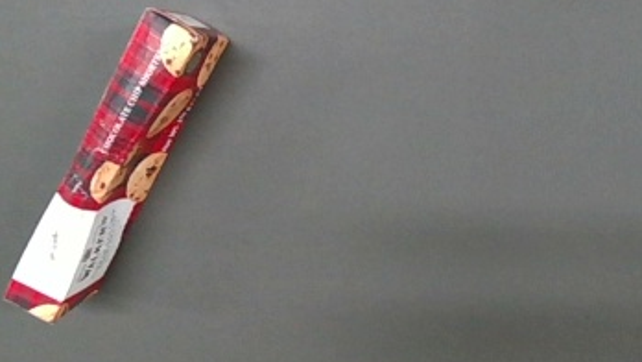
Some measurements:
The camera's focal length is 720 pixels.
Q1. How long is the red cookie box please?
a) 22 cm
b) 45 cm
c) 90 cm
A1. a

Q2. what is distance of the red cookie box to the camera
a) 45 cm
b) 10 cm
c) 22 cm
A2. a

